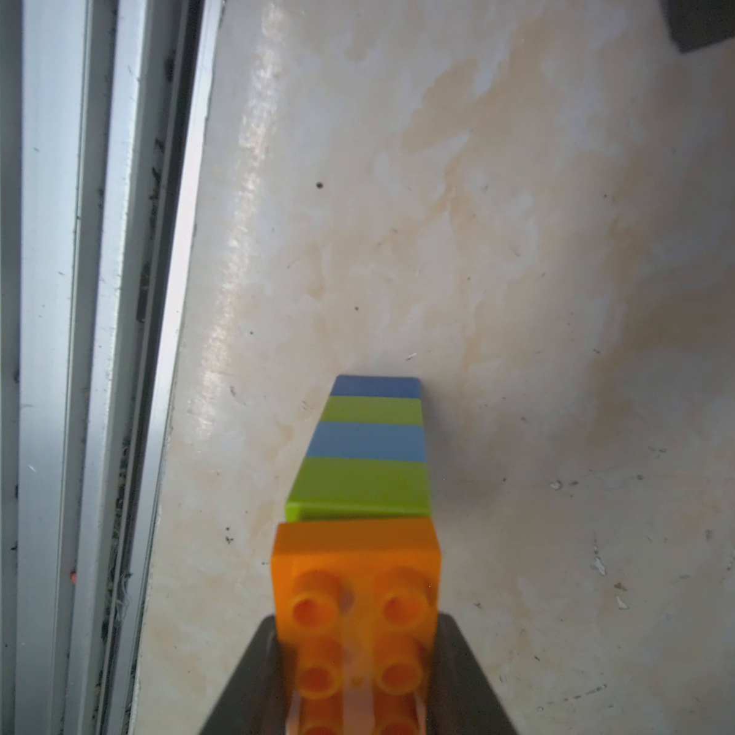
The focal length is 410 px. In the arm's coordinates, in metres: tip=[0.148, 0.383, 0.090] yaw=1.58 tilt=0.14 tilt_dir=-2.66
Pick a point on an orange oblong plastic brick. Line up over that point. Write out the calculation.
Orange oblong plastic brick: pixel (354, 572)
Where the gripper would land: (362, 626)
Offset right in the picture ≈ -0.001 m
Offset up in the picture ≈ 0.027 m
Picture right, in the arm's axes = (cos(yaw), sin(yaw)) = (cos(1.58), sin(1.58)) = (-0.009, 1.000)
Picture up, in the arm's axes = (-sin(yaw), cos(yaw)) = (-1.000, -0.009)
Move = offset right × picture right + offset up × picture up = -0.001 × (-0.009, 1.000) + 0.027 × (-1.000, -0.009) = (-0.027, -0.001) m
Target = tip + move = (0.148, 0.383) + (-0.027, -0.001) = (0.121, 0.382) m
Length of the move = √((-0.027)² + (-0.001)²) = 0.027 m
Lined up to begin with (within 0.02 m)? 0.027 ≥ 0.02, so no
